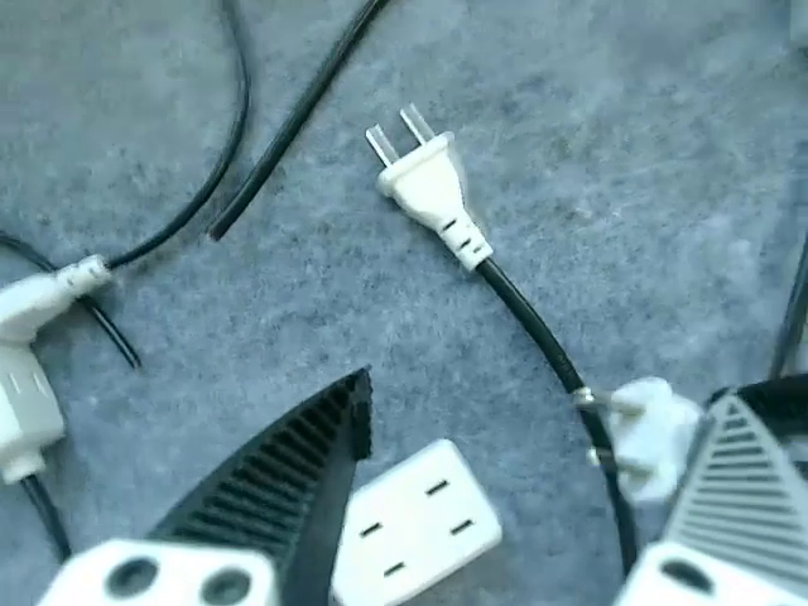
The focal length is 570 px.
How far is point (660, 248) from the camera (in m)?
0.163
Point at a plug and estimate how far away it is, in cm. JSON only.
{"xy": [424, 182], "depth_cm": 17.3}
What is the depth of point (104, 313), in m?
0.192
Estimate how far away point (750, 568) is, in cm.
7.5
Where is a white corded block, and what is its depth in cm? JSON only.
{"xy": [383, 567], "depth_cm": 16.4}
